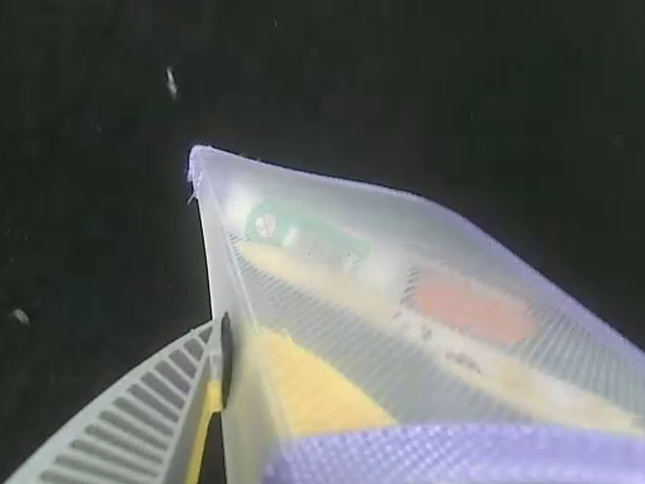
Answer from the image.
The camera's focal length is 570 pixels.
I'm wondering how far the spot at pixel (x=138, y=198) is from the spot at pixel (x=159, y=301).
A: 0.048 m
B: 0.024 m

A

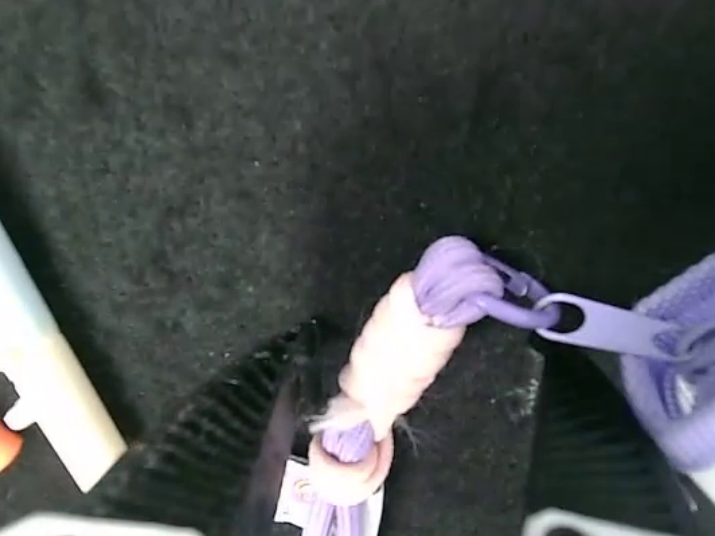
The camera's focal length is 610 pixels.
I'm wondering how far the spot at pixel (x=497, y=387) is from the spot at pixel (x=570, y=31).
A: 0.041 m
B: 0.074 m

B

